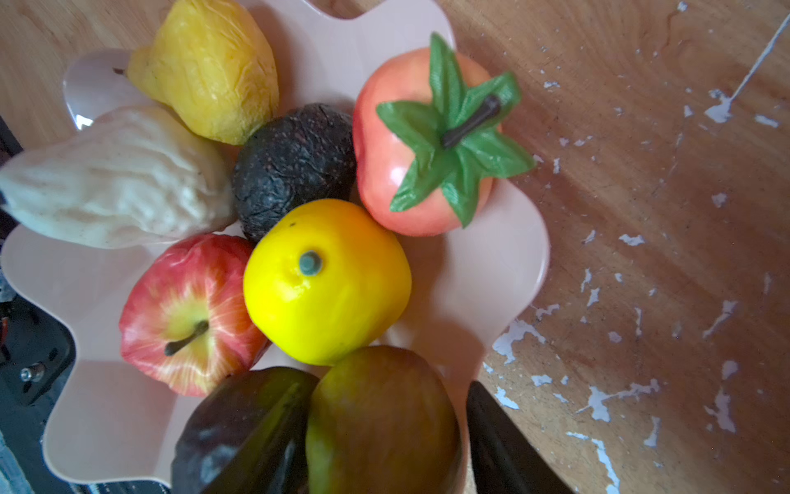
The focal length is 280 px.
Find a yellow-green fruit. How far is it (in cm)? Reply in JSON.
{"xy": [204, 69], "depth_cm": 11.0}
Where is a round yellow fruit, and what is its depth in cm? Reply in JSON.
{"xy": [327, 275], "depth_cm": 8.6}
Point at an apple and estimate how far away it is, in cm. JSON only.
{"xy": [193, 340], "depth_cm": 12.0}
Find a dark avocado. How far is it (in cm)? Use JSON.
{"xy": [297, 161], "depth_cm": 12.4}
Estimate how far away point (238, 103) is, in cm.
11.8
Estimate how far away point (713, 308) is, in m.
0.142
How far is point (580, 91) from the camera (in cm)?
16.0
